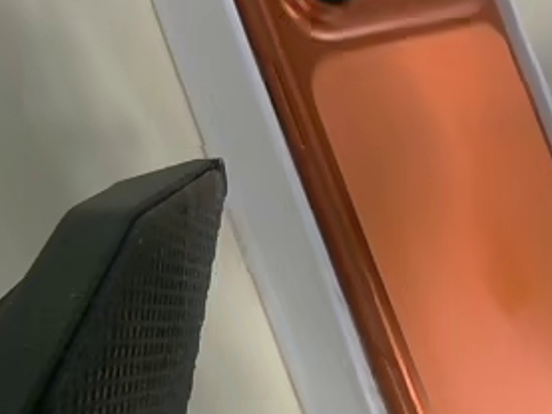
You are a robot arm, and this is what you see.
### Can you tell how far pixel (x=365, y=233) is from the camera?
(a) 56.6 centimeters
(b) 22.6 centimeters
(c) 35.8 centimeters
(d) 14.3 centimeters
(d) 14.3 centimeters

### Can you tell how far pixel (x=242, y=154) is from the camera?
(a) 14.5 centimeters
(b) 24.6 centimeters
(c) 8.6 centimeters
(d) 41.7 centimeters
(a) 14.5 centimeters

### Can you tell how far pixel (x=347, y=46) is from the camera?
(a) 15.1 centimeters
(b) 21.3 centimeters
(a) 15.1 centimeters

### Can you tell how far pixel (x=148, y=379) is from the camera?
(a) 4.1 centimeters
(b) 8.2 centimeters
(b) 8.2 centimeters

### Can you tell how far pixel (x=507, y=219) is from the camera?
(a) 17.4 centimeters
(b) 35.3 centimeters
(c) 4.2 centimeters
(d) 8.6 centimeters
(a) 17.4 centimeters

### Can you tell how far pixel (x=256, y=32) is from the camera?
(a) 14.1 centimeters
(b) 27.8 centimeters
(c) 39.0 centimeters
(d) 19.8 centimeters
(a) 14.1 centimeters

